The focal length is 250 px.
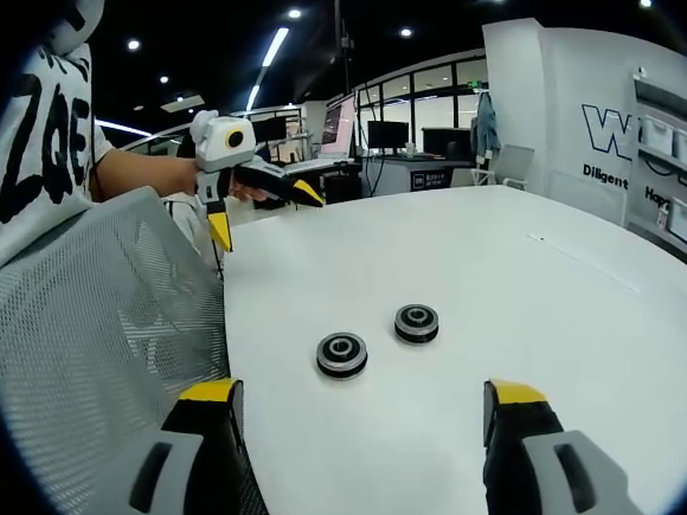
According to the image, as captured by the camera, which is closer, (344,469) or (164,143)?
(344,469)

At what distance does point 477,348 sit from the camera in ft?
0.655

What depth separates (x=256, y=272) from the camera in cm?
37.5

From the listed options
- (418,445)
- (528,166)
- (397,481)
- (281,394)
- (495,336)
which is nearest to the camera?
(397,481)

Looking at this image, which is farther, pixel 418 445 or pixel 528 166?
pixel 528 166

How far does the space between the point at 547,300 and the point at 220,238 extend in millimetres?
418

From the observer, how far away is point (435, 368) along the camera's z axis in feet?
0.617

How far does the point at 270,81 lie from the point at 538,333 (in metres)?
4.653

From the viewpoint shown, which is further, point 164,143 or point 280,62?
point 164,143

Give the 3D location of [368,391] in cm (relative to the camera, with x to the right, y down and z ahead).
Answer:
(1.9, 10.5, 17.7)

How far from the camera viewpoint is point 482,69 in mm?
2126

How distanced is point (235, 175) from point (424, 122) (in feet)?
12.264

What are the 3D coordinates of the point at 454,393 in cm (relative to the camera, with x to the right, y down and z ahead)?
(8.6, 10.6, 16.2)

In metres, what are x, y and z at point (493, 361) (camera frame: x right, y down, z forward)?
(0.134, 0.093, 0.182)

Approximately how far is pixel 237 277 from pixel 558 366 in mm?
428

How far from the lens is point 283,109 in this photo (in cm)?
421.5

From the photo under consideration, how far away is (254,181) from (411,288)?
25.1cm

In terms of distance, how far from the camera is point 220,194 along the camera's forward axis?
299mm

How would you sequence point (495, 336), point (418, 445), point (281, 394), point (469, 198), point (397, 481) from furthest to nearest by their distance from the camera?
point (469, 198)
point (495, 336)
point (281, 394)
point (418, 445)
point (397, 481)

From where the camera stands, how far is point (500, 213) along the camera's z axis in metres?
0.583

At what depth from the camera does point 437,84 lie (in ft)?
9.135

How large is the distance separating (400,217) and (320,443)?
50.9cm

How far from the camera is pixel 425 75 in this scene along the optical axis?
2.869 metres
